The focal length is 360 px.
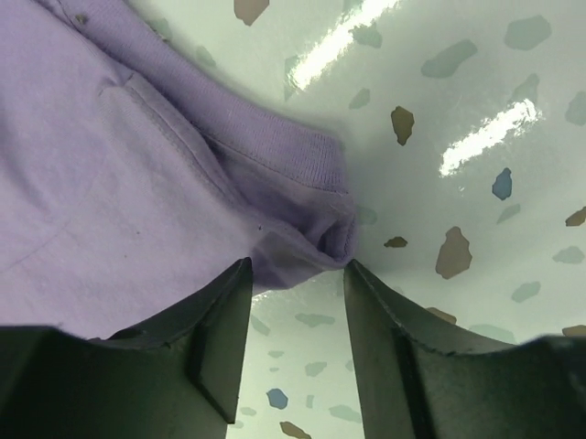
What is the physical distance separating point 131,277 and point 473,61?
0.552 feet

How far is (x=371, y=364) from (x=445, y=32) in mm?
100

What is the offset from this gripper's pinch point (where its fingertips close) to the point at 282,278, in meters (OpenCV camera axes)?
(-0.006, 0.005, 0.004)

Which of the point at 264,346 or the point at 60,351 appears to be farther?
the point at 264,346

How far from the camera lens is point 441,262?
0.464 ft

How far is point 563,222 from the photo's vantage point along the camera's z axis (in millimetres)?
125

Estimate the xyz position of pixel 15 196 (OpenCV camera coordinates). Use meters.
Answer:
(-0.132, -0.013, 0.165)

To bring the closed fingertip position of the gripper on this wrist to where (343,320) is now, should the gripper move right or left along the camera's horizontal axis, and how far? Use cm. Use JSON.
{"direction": "right", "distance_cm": 2.1}

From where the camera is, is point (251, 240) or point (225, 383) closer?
point (225, 383)

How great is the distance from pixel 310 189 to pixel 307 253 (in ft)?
0.08

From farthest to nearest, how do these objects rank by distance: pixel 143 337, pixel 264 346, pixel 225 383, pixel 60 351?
pixel 264 346, pixel 225 383, pixel 143 337, pixel 60 351

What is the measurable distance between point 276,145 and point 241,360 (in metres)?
0.08

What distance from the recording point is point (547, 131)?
114 millimetres

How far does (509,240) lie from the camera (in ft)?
0.43

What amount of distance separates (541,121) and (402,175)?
1.81 inches

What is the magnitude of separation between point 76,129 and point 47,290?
96mm

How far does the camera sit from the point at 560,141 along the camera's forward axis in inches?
4.51

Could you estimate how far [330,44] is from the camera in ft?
0.39

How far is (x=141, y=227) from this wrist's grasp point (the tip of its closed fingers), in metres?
0.07

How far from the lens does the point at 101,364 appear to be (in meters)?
0.04

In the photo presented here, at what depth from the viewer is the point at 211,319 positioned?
8.4 centimetres

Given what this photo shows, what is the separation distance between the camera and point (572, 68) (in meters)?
0.11

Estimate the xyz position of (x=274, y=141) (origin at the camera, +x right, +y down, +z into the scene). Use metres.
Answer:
(-0.010, -0.031, 0.131)

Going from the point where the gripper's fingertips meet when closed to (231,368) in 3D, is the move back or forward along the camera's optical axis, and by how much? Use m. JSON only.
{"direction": "back", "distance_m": 0.045}

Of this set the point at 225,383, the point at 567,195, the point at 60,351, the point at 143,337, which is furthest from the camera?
the point at 567,195

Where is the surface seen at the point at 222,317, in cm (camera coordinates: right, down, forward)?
(-2.0, 2.4, 9.2)

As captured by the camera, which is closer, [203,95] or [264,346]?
[203,95]
